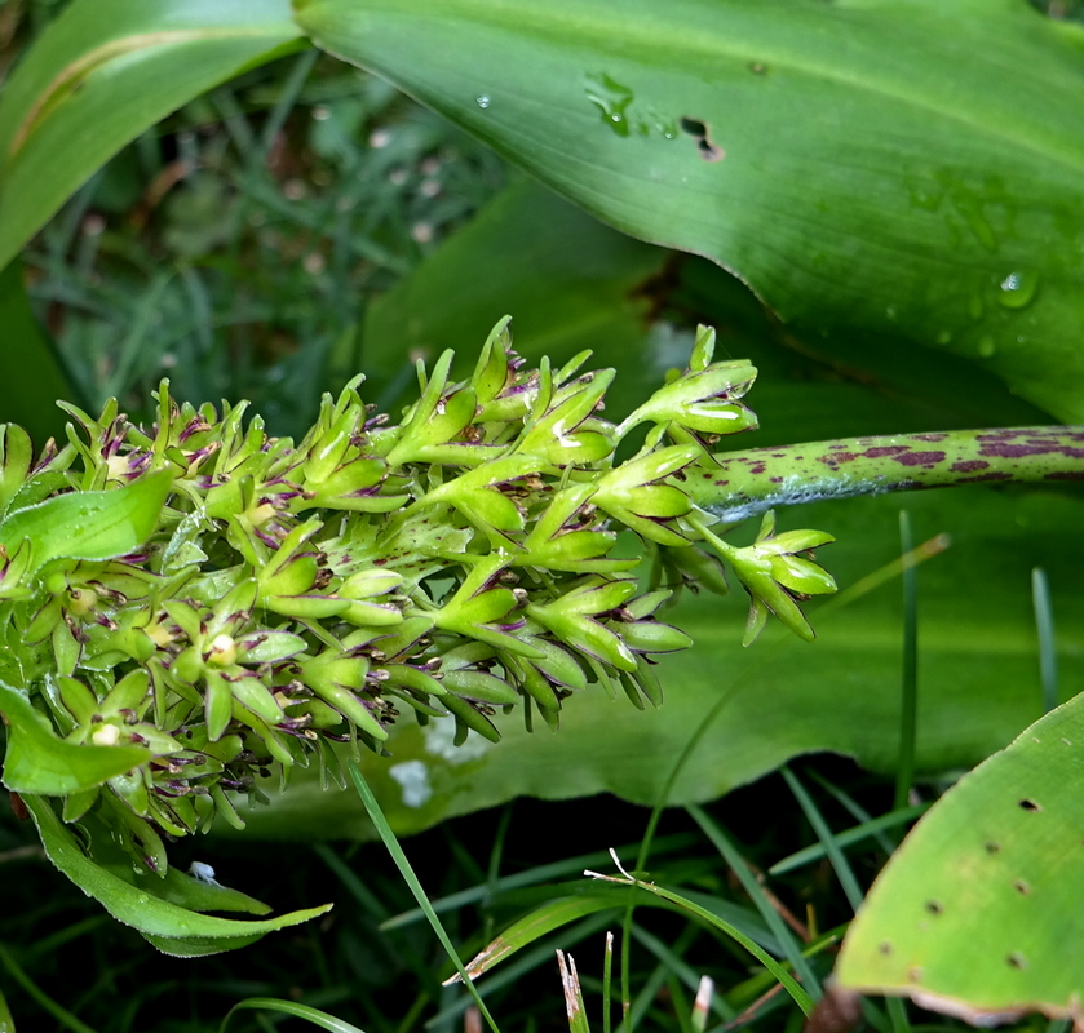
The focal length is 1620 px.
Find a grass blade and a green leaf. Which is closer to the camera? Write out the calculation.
Grass blade: pixel (908, 669), depth ≈ 39.9 cm
Green leaf: pixel (149, 905), depth ≈ 31.7 cm
Depths: 31.7 < 39.9
Closer to the camera: green leaf
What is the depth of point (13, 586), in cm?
30.0
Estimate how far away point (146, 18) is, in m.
0.44
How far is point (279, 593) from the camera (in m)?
0.30
